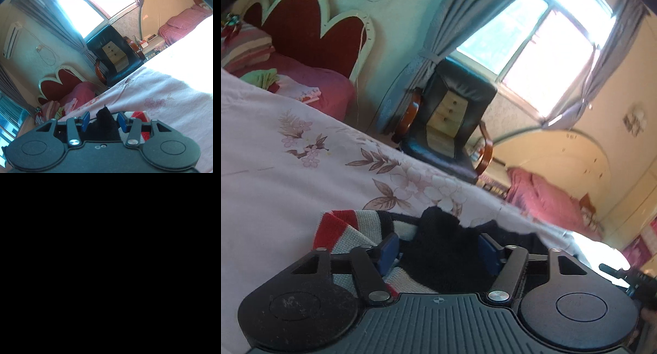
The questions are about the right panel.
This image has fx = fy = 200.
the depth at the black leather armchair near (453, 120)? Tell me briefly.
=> 1.36 m from the camera.
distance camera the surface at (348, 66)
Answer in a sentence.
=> It's 1.13 m away.
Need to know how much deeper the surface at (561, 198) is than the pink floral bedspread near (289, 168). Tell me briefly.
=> 1.58 m, approximately.
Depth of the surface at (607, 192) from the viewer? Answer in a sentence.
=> The depth is 1.96 m.
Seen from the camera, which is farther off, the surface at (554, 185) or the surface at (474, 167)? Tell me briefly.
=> The surface at (554, 185), I'd say.
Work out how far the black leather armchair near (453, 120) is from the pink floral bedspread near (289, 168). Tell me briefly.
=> Approximately 1.29 m.
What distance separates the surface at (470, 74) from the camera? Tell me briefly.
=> 1.21 m from the camera.
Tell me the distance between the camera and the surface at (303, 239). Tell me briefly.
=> Maybe 0.14 m.
